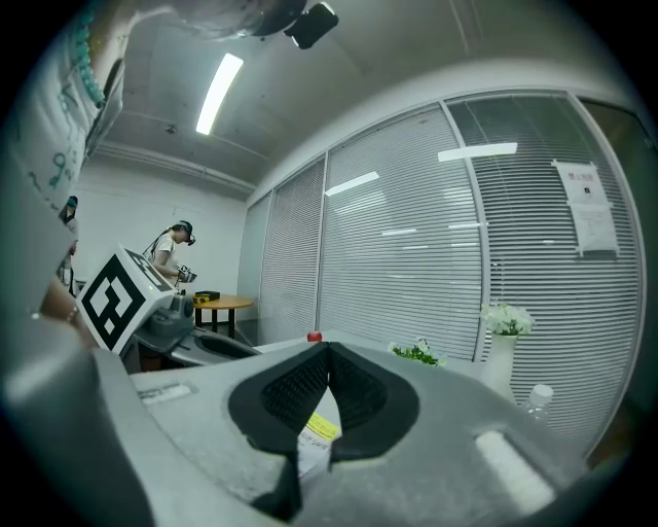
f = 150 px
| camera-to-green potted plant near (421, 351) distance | 40.1 cm |
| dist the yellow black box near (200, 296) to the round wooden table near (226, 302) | 32.3 cm |
